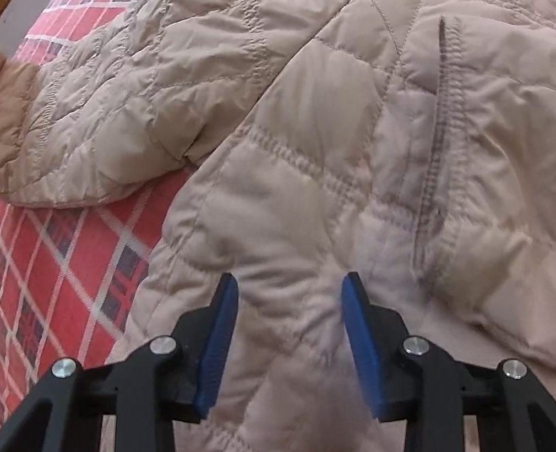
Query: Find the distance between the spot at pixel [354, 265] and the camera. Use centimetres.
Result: 11.2
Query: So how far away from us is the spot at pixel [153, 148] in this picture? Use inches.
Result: 5.7
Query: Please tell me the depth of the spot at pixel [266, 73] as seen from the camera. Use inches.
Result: 5.1
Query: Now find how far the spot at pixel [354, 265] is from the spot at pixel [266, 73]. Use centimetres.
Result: 8.3
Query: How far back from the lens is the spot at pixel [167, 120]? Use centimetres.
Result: 13.6
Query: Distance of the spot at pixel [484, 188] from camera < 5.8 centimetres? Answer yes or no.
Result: no
